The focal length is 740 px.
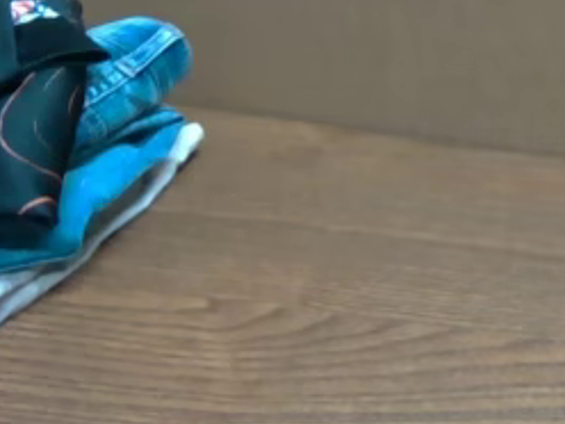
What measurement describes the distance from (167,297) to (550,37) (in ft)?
1.157

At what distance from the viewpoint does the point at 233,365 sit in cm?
36.4

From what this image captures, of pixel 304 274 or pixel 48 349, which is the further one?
pixel 304 274

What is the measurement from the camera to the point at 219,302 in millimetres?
408

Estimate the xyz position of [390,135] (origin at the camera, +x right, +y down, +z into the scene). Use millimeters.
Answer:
(91, -63, 615)

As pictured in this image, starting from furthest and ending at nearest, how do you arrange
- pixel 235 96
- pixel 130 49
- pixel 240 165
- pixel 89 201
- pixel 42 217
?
pixel 235 96 → pixel 240 165 → pixel 130 49 → pixel 89 201 → pixel 42 217

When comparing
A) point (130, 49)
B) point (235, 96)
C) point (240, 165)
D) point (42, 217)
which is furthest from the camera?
point (235, 96)

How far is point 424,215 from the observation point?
500 millimetres

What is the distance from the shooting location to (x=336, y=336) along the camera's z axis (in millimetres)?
386

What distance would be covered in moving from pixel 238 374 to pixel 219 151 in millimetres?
244

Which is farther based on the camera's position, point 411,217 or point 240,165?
point 240,165

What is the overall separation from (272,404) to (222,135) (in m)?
0.294

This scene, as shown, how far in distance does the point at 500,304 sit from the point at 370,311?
7.7 cm

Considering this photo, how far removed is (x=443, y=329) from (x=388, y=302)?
0.037 meters

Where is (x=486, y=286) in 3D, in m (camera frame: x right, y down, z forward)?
(0.121, 0.044, 0.429)

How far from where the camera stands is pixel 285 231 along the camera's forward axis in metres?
0.474

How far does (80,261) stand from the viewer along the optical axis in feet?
1.411

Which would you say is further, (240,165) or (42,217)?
(240,165)

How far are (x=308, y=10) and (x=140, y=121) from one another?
181mm

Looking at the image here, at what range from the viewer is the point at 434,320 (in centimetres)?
39.8

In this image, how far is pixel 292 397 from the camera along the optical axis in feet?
1.132

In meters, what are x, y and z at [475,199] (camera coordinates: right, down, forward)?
(0.139, -0.009, 0.524)

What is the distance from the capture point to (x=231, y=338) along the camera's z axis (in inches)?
15.08
